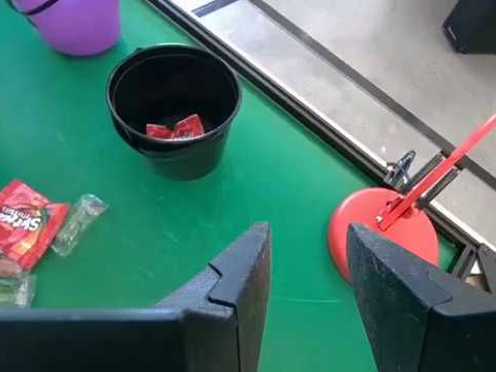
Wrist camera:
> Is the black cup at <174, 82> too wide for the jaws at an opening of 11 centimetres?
yes
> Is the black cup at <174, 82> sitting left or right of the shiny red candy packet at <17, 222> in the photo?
right
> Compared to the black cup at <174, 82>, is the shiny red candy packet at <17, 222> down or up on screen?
down
